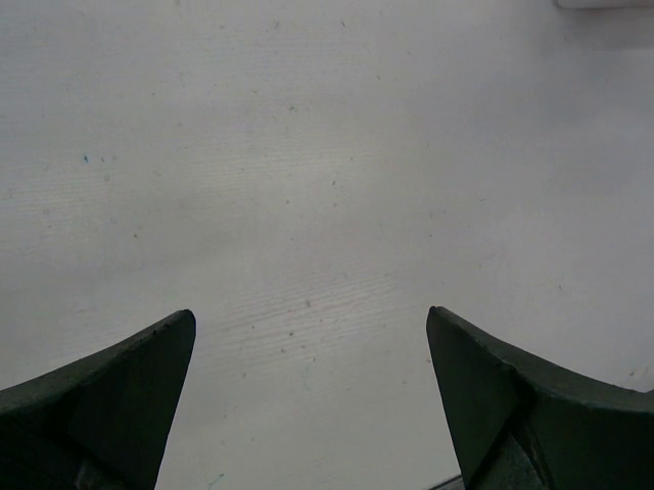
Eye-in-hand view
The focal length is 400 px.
How much distance separates the camera from point <440, 320>? Use a full sentence.
=> In camera coordinates, point <440, 320> has a depth of 13 centimeters.
How much distance separates the camera from point <605, 475>? Use a full sentence.
=> The camera sees point <605, 475> at a depth of 6 centimeters.
Which is closer to the camera if you compare point <501, 378> and point <27, 103>? Use a full sentence.
=> Comparing point <501, 378> and point <27, 103>, the smaller distance from the camera belongs to point <501, 378>.
quick check: point <144, 382> or point <315, 141> closer to cam? Use a full sentence.
=> Between point <315, 141> and point <144, 382>, the nearer to the camera turns out to be point <144, 382>.
